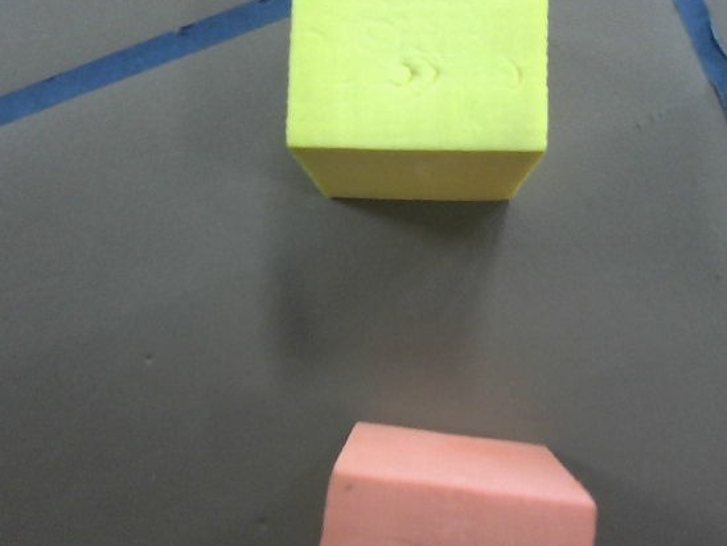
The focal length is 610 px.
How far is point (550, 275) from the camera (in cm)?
21.5
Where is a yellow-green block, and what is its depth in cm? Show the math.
Location: (418, 85)
Endpoints: (290, 80), (546, 82)
Span in the image = √((546 − 290)² + (82 − 80)²) = 256 px
True span ≈ 6.3 cm
Depth = focal length × true span / span in the image = 610 × 6.3 / 256 = 15.0 cm
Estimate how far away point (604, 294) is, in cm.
21.4
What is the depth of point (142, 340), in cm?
21.4
